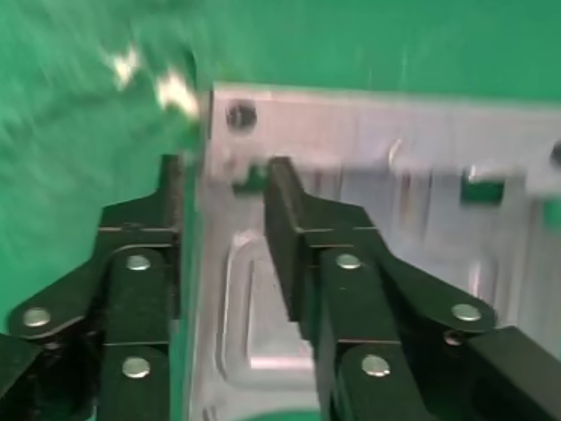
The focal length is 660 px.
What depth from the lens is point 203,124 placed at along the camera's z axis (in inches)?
6.46

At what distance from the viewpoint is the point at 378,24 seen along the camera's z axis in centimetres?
17.2

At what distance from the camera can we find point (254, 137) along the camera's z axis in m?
0.163

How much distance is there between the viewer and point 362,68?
17.3 cm

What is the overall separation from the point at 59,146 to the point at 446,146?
0.322ft

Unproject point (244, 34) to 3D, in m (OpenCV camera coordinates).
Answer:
(-0.009, -0.044, 0.164)

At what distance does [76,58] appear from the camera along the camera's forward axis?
6.08 inches

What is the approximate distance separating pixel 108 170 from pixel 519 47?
11.4 centimetres

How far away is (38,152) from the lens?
0.510 ft

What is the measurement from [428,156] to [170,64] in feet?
0.229

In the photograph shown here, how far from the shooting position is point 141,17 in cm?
15.7

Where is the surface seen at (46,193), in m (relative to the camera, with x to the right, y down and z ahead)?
(-0.058, -0.004, 0.157)

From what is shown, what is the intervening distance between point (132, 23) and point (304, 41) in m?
0.044

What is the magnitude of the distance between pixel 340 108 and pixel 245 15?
0.109 ft

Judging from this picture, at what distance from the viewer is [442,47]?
0.178m

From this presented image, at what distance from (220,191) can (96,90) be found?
1.56 inches

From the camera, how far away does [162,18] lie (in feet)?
0.519

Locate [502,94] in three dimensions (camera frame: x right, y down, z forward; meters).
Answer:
(0.059, -0.031, 0.184)
